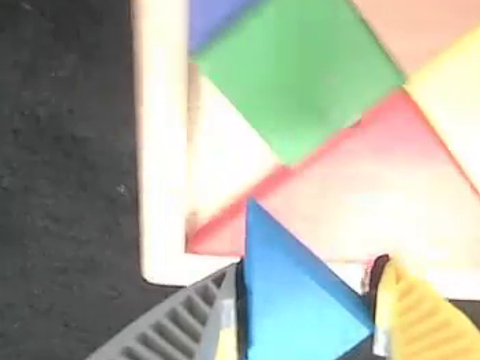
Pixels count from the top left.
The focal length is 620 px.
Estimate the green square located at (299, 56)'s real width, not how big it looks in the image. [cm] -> 3.6 cm
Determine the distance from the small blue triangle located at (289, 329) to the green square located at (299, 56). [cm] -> 6.3 cm
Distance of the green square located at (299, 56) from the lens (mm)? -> 145 mm
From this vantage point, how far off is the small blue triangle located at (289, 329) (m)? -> 0.124 m
